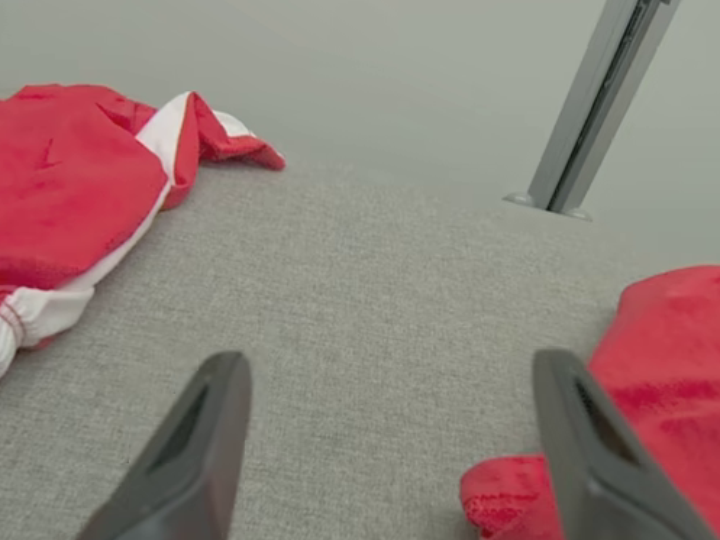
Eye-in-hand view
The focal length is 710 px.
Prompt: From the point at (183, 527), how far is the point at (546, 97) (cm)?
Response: around 75.1 cm

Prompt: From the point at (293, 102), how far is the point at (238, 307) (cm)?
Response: around 54.3 cm

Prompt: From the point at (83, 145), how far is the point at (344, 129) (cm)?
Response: around 49.2 cm

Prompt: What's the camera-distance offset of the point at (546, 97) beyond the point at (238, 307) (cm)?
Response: around 48.2 cm

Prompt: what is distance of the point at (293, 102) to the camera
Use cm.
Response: around 78.7 cm

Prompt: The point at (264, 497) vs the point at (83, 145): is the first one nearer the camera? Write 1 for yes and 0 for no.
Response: 1

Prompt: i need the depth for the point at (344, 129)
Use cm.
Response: around 79.8 cm

